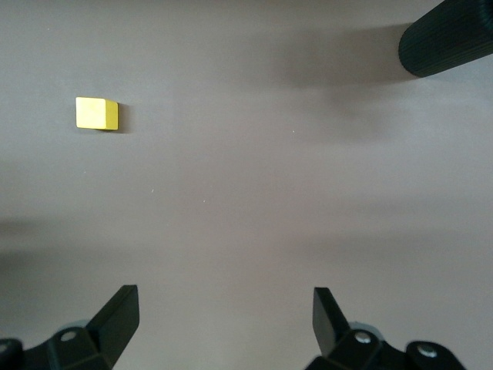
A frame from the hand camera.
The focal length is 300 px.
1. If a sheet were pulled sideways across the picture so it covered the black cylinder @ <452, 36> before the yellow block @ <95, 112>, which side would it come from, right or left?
right
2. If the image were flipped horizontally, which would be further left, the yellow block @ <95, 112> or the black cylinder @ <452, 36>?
the black cylinder
